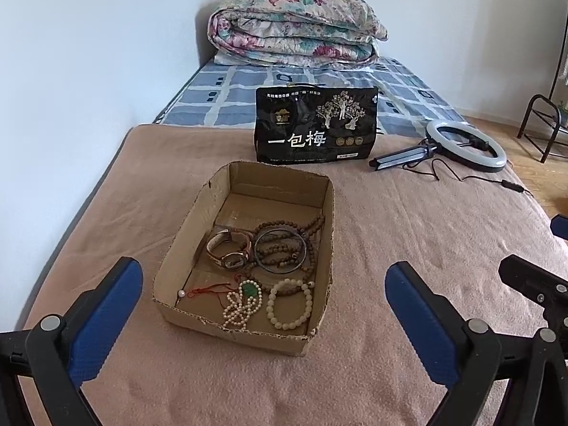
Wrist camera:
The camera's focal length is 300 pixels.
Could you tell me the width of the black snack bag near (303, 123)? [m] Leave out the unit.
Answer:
0.145
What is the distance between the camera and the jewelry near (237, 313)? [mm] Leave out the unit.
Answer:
302
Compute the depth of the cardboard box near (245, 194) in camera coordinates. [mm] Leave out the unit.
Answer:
480
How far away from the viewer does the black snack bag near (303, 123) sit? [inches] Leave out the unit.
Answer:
20.8
